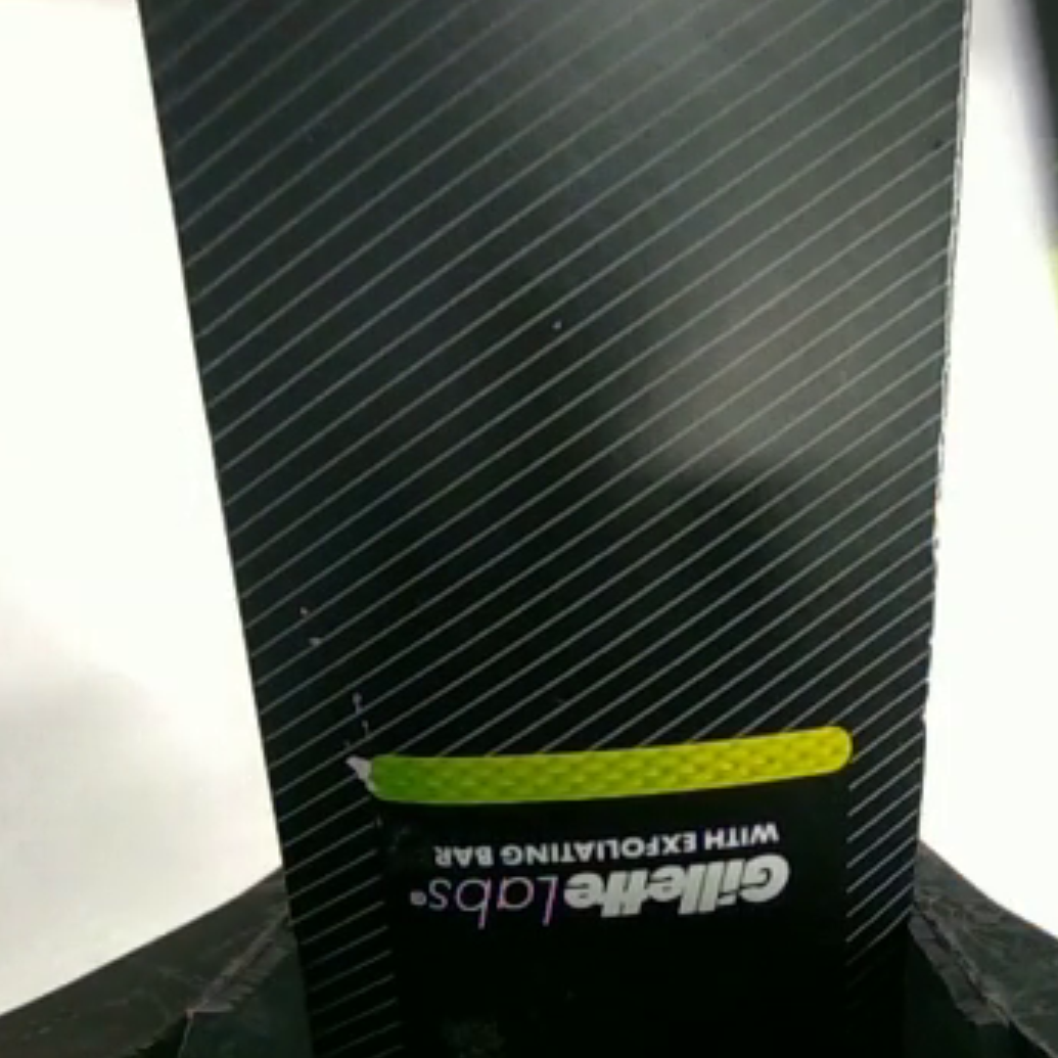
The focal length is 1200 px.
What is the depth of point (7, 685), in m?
0.308
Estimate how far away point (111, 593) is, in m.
0.325
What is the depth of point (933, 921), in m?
0.103
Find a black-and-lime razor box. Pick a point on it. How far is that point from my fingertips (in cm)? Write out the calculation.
Where the fingertips would meet: at (630, 825), depth ≈ 14.9 cm
Black-and-lime razor box: at (568, 231), depth ≈ 7.8 cm
Forward = object depth - fingertip depth = 7.8 - 14.9 = -7.1 cm
Right of the fingertips ≈ -0.1 cm
Down from the fingertips ≈ -4.6 cm
Total distance = sqrt(forward^2 + right^2 + down^2) = sqrt((-7.1)^2 + (-0.1)^2 + (-4.6)^2) = 8.5 cm
